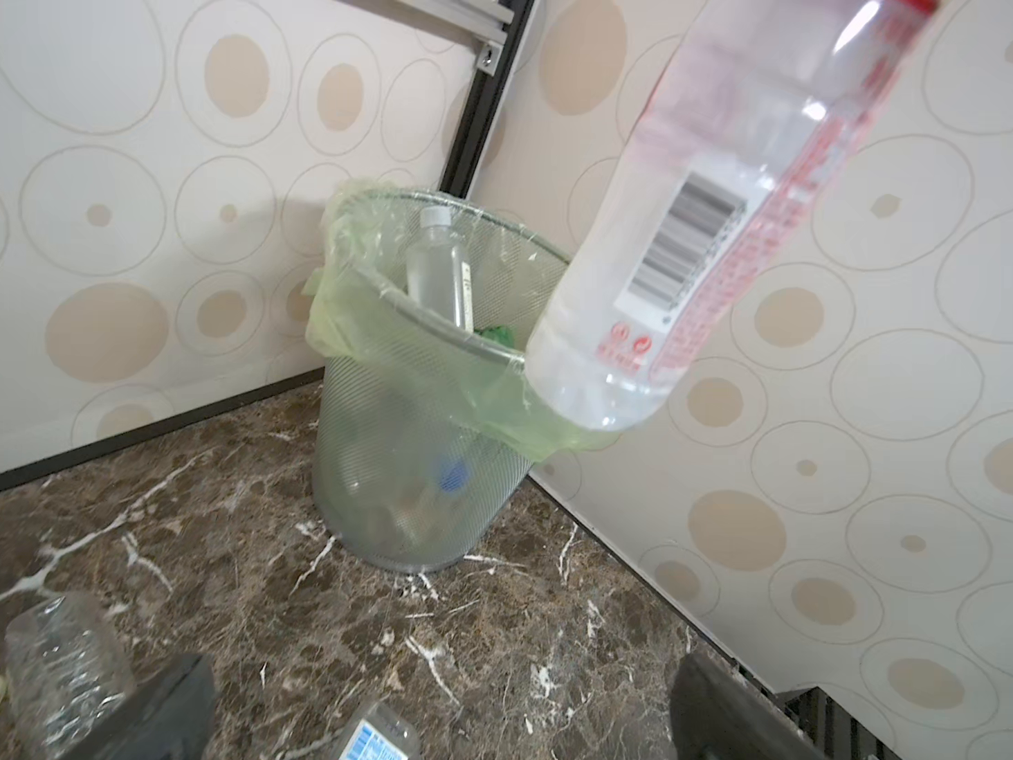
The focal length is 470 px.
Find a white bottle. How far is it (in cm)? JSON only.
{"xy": [776, 79], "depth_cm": 12.0}
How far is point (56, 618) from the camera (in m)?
0.316
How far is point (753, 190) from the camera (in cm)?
13.1
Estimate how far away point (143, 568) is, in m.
0.403
